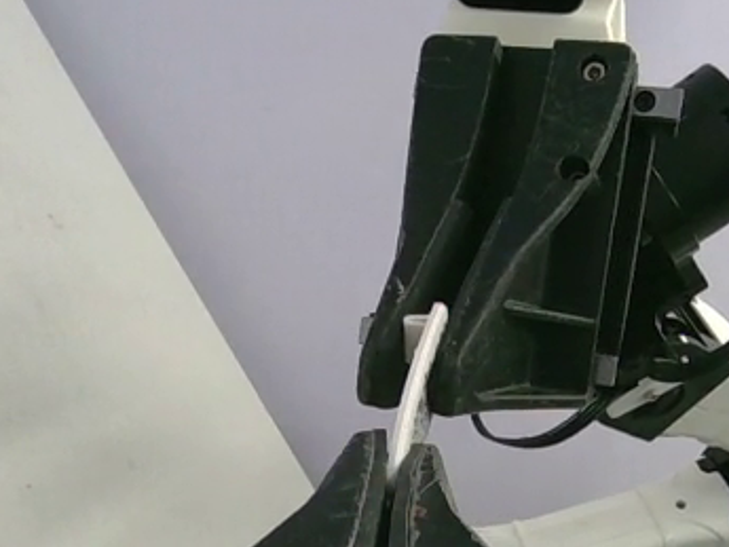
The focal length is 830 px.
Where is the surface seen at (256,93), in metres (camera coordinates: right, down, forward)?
(-0.102, -0.171, 0.834)

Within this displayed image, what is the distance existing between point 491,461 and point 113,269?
0.398m

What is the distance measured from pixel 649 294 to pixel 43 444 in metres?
0.344

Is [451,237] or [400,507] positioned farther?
[451,237]

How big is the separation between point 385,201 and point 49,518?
0.458 meters

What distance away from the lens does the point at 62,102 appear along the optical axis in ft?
2.569

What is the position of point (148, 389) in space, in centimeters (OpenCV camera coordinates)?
(-16.0, 8.7, 62.5)

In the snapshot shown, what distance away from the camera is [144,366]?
639mm

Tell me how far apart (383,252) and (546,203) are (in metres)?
0.612

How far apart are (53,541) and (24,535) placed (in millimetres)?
21

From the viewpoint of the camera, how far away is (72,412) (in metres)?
0.524

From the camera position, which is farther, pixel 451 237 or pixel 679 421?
pixel 679 421

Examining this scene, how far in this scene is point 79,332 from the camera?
584 millimetres

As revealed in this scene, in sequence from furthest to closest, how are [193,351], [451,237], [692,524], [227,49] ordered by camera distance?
[227,49], [193,351], [692,524], [451,237]

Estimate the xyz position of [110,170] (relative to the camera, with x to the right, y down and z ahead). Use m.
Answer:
(-0.232, -0.093, 0.795)

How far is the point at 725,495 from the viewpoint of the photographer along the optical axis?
1.669 ft

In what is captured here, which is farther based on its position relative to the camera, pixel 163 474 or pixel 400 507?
pixel 163 474

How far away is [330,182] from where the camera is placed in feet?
2.699

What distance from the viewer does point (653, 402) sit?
351 mm

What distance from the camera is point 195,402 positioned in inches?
26.83

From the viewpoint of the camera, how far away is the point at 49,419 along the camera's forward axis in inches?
19.59

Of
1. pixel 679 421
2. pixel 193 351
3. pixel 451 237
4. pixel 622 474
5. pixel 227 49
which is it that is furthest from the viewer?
pixel 227 49

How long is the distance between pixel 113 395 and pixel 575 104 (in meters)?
0.440
